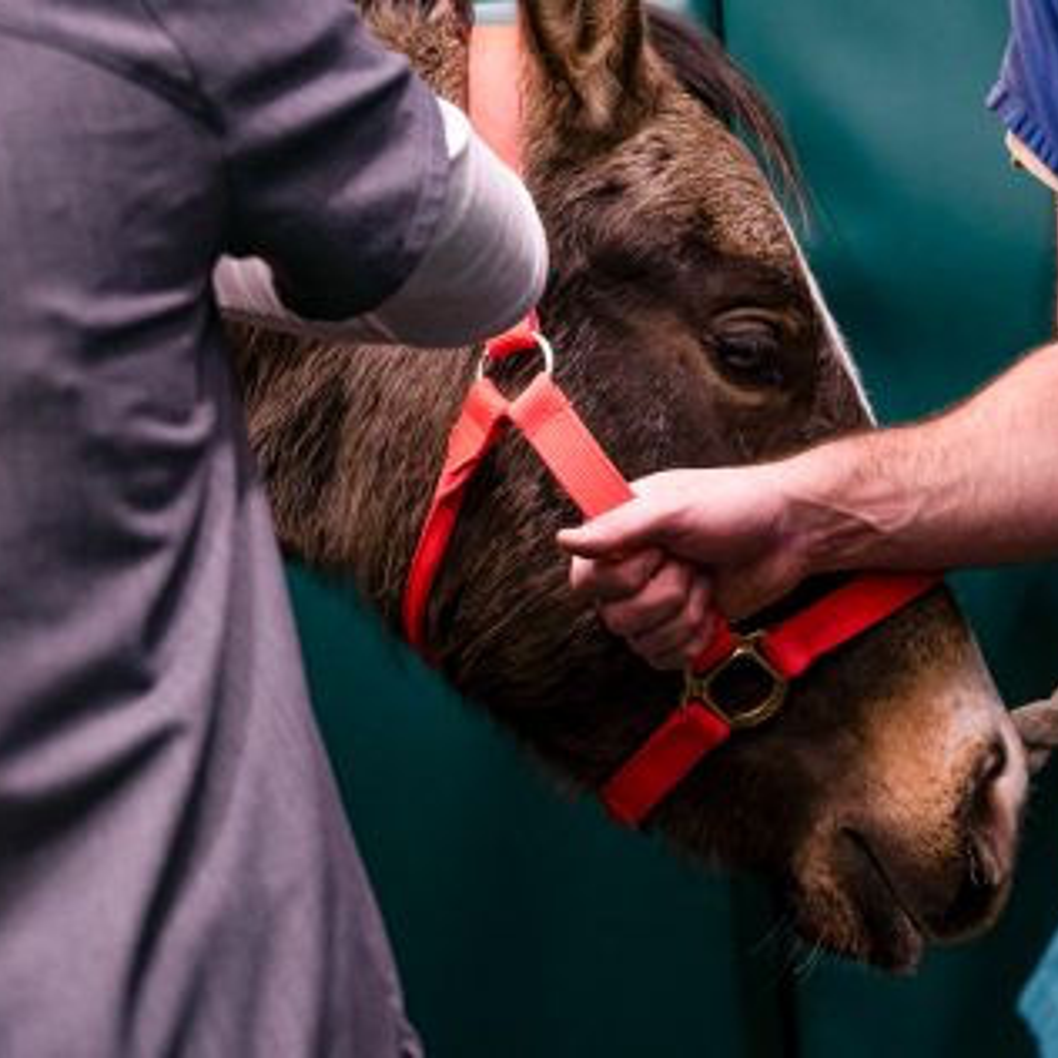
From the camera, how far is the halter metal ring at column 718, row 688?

1171 millimeters.

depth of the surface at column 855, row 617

1181 millimeters.

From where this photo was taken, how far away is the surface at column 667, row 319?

1188 millimeters.

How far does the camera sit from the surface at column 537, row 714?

1212 millimeters.

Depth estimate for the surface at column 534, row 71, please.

1196 millimeters.

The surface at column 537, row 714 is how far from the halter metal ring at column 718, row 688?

98 millimeters.

